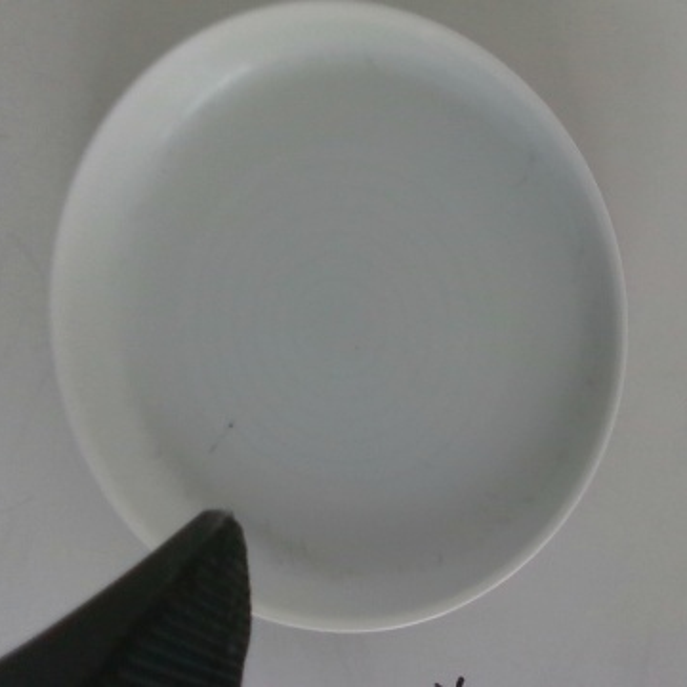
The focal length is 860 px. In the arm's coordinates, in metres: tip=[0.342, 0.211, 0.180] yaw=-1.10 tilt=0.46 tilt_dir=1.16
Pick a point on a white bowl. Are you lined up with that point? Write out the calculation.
White bowl: pixel (336, 304)
Spot straight below the gripper: (622, 442)
Error right in the picture ≈ -0.090 m
Error up in the picture ≈ 0.043 m
Picture right, in the arm's axes = (cos(yaw), sin(yaw)) = (cos(-1.10), sin(-1.10)) = (0.454, -0.891)
Picture up, in the arm's axes = (-sin(yaw), cos(yaw)) = (0.891, 0.454)
Move = error right × picture right + error up × picture up = -0.090 × (0.454, -0.891) + 0.043 × (0.891, 0.454) = (-0.003, 0.100) m
Goal = tip + move = (0.342, 0.211) + (-0.003, 0.100) = (0.339, 0.311) m
Distance to move = √((-0.003)² + 0.100²) = 0.100 m
Lined up (within 0.02 m)? 0.100 ≥ 0.02, so no
